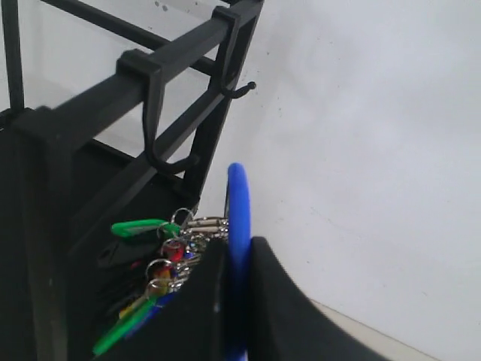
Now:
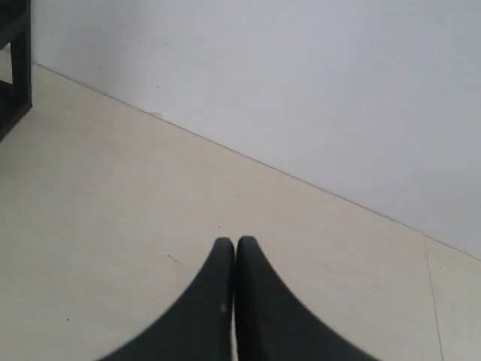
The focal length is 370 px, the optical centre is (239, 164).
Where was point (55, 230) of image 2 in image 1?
out of view
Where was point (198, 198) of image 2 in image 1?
out of view
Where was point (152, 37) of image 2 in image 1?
[322, 207]
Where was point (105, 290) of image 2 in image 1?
out of view
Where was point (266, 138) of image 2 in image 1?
[454, 325]
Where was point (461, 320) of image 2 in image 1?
out of view
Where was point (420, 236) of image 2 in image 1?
out of view
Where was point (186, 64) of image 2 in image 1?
[359, 236]
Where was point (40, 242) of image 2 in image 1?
out of view
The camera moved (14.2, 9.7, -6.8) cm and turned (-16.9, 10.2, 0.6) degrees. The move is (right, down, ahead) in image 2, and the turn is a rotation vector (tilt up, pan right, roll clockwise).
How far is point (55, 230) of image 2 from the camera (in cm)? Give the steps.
Same point in image 1: out of view, so can't triangulate
Depth ≈ 49.4 cm
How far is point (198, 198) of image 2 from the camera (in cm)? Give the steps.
Same point in image 1: out of view, so can't triangulate
Depth ≈ 60.8 cm
